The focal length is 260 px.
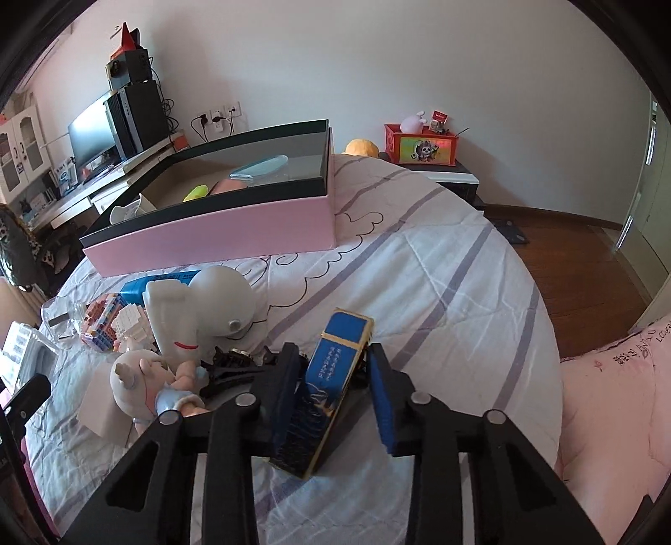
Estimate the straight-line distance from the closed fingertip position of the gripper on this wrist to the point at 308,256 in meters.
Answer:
0.088

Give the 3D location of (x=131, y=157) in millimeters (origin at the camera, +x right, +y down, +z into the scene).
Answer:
(-957, -624, 844)

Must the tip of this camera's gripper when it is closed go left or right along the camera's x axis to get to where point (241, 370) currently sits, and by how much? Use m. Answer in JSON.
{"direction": "left", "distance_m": 0.047}

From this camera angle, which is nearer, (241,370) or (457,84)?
(241,370)

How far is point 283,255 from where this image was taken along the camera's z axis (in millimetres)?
196

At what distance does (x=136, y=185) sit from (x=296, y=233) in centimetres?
28.4

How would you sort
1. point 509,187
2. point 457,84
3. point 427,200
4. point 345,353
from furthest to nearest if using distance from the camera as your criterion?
point 509,187, point 457,84, point 427,200, point 345,353

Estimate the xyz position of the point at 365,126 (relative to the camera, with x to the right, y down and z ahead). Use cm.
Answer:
(17.7, -81.3, 112.2)

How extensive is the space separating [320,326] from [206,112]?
4.707ft

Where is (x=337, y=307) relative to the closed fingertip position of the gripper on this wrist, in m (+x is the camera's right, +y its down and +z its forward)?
(0.003, -0.025, 0.026)

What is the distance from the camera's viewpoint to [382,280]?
16.6 centimetres

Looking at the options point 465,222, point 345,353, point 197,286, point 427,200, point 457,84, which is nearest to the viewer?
point 345,353

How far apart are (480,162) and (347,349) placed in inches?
62.95

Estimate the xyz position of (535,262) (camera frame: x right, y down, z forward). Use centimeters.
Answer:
(115.8, -14.2, 112.0)

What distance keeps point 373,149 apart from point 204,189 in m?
0.917

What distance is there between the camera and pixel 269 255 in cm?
20.0

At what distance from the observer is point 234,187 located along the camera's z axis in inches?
8.08

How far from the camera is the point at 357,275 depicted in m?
0.171

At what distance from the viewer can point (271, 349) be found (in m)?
0.139

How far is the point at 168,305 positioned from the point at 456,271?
0.579ft

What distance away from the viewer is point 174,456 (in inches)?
1.97

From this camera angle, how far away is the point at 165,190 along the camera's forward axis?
0.331m

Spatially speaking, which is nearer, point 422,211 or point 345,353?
point 345,353

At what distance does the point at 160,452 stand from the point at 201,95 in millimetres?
1506

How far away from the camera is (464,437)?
62 millimetres

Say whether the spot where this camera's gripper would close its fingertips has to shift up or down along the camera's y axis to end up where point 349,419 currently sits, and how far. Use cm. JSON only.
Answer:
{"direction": "down", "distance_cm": 2.4}

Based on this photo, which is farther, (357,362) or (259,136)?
(259,136)
